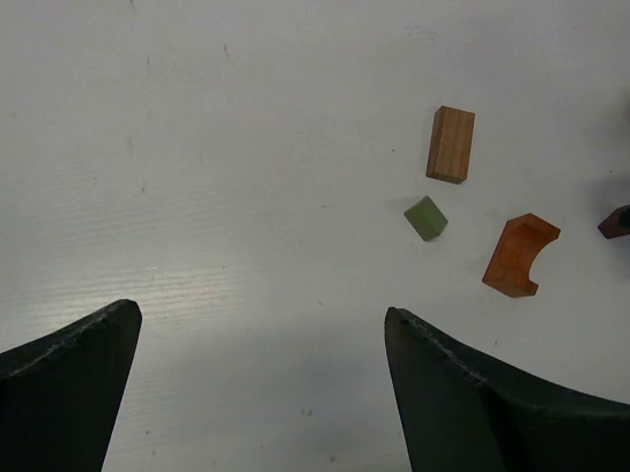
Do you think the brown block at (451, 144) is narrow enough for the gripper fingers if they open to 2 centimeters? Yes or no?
no
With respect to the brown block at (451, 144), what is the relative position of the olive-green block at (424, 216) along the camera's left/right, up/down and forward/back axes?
2.4 centimeters to the left, 6.0 centimeters down and 0.6 centimeters back
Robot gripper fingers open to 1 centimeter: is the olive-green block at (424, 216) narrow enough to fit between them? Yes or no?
no
